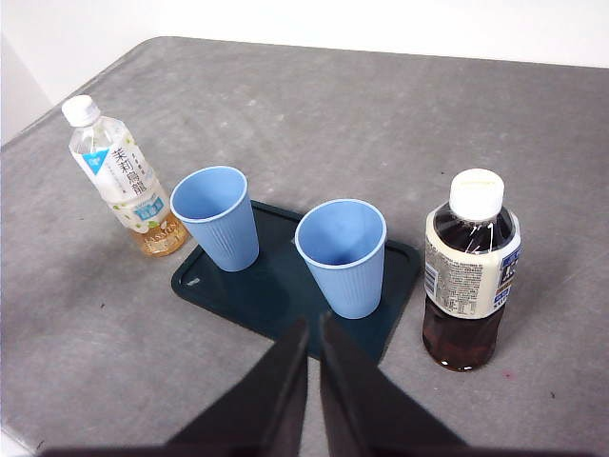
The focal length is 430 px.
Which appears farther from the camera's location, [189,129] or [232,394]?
[189,129]

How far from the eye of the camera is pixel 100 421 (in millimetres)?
423

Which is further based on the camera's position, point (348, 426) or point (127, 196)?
point (127, 196)

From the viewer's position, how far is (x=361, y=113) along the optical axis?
2.215 feet

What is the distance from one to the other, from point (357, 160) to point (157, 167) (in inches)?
12.48

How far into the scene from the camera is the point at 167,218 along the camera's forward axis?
522 mm

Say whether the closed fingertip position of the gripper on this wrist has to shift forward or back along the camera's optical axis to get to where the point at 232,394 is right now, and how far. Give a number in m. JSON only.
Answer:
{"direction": "back", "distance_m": 0.043}

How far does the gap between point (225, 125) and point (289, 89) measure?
5.25 inches

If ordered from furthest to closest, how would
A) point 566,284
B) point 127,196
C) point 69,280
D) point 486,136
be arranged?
point 486,136
point 69,280
point 127,196
point 566,284

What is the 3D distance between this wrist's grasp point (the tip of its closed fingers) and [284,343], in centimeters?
2.2

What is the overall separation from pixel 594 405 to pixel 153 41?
1043 millimetres

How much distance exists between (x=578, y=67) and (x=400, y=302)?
49.2 centimetres

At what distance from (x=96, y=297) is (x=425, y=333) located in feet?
1.282

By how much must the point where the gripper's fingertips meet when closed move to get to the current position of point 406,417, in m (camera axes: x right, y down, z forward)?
(0.015, 0.003, -0.050)

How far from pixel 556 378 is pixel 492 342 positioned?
6.8 cm

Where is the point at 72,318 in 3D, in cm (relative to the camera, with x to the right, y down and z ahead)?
(-28.4, 10.9, 51.3)

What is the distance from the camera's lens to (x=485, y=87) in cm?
66.2

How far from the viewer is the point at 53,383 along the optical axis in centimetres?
45.9

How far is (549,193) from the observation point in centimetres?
50.8

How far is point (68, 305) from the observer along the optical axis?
527 mm

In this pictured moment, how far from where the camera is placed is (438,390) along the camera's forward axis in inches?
15.28

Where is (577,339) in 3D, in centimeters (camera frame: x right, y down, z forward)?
(24.3, 10.3, 39.6)

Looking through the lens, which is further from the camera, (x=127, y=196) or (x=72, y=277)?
(x=72, y=277)

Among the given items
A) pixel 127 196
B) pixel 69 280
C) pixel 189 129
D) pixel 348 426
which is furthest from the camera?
pixel 189 129

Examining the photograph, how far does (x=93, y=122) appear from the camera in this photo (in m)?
0.411

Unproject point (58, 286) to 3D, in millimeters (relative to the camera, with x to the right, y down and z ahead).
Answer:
(-324, 75, 551)

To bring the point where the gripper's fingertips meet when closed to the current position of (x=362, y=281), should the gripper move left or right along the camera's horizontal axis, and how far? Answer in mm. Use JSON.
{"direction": "right", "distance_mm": 44}
